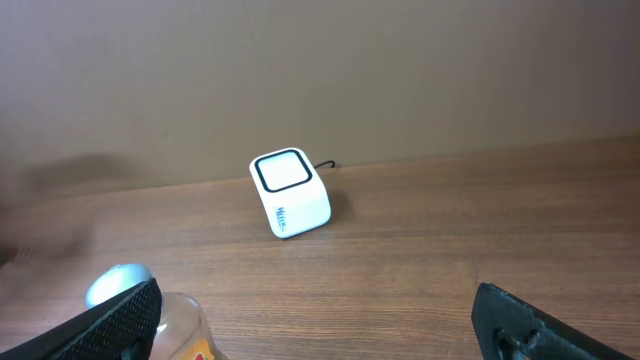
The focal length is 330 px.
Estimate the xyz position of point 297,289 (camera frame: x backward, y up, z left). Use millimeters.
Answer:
(-362, -123, 22)

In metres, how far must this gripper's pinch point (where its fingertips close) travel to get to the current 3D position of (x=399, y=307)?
0.25

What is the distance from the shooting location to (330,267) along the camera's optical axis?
0.38 meters

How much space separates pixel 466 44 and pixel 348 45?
0.18 meters

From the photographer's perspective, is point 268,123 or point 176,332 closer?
point 176,332

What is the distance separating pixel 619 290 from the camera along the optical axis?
0.28 meters

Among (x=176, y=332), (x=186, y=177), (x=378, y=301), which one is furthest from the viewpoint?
(x=186, y=177)

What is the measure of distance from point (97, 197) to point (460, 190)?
2.540 feet

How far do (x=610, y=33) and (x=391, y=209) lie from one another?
1.336 ft

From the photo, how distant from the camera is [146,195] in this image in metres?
0.70

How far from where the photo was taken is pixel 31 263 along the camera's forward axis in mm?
534

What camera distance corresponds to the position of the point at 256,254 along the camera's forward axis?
0.43 metres

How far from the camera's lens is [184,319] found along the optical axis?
199 mm

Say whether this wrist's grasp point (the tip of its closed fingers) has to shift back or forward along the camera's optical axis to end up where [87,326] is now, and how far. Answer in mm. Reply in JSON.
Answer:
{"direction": "back", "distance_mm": 29}

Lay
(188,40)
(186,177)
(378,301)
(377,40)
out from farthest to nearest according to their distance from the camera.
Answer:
(186,177) → (188,40) → (377,40) → (378,301)

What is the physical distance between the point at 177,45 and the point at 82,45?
198 millimetres

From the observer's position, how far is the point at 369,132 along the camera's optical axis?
0.60 metres

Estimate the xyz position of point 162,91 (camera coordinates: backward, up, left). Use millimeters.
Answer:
(-629, 171, 301)

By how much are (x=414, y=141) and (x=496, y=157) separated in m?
0.14

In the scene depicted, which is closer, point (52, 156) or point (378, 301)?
point (378, 301)

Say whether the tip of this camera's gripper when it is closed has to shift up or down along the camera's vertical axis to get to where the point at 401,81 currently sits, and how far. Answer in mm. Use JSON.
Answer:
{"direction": "up", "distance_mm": 199}

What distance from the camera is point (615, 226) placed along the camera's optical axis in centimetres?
35.3

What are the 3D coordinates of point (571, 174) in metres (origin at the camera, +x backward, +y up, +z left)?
(-0.458, 0.006, -0.363)

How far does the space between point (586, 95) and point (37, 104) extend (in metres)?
1.05

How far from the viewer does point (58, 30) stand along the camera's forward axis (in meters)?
0.60

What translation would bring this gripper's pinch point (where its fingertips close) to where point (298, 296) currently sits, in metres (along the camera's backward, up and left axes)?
(-0.257, -0.093, 0.020)

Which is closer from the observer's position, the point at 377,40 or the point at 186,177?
the point at 377,40
